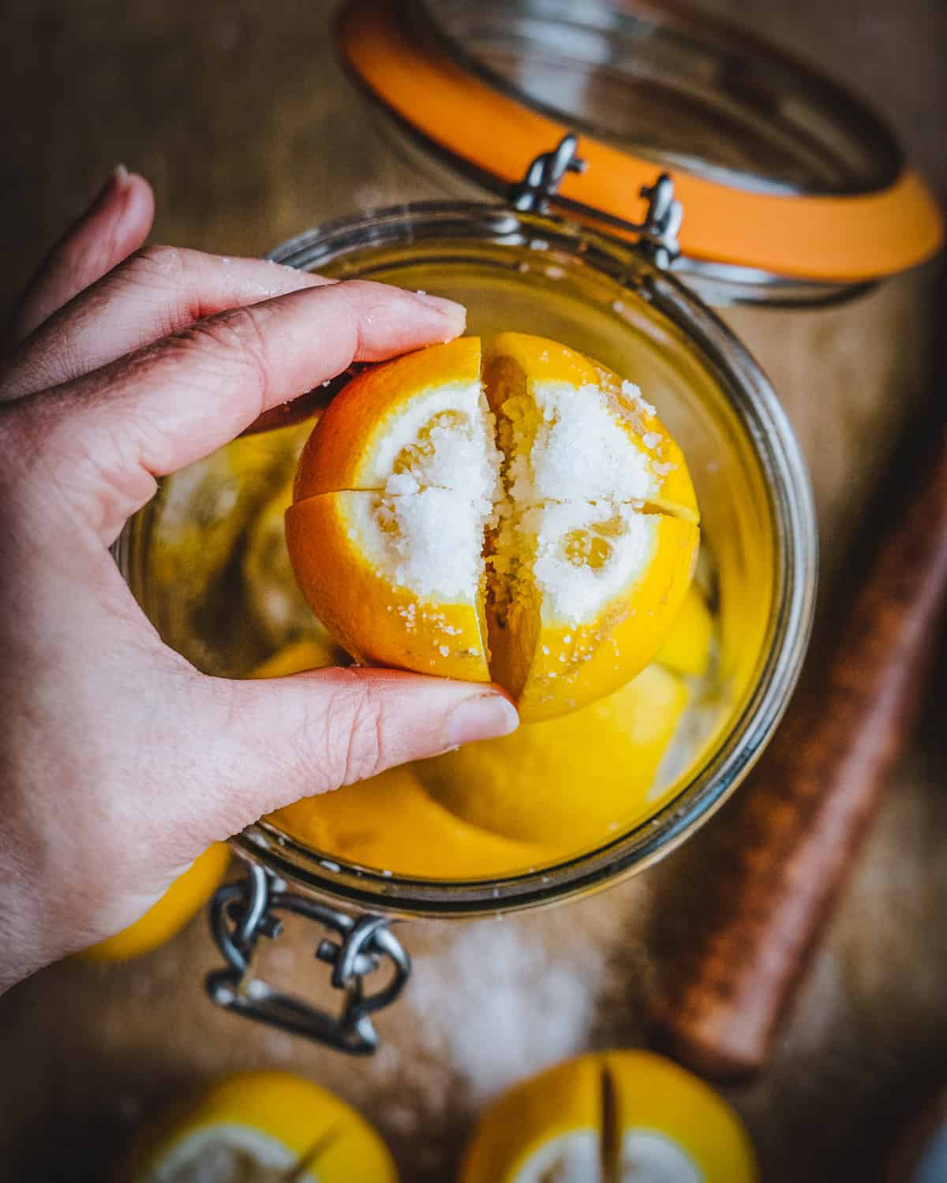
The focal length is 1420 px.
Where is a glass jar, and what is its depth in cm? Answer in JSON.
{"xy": [693, 409], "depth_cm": 24.2}
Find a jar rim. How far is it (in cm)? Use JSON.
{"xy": [774, 645], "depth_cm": 22.2}
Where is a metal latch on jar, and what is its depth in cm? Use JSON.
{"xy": [340, 953], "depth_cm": 21.4}
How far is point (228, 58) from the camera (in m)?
0.304
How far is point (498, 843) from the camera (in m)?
0.224
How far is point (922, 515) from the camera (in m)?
0.284
